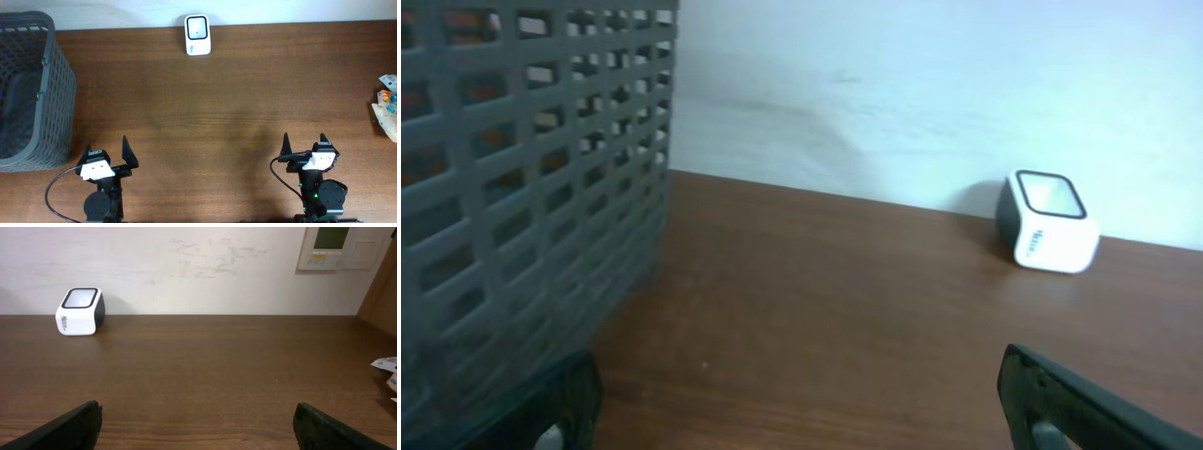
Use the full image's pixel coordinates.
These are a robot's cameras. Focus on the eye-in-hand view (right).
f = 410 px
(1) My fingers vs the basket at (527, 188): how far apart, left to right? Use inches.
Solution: Roughly 5.5 inches to the left.
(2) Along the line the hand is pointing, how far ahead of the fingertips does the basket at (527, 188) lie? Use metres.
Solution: Close to 0.120 metres.
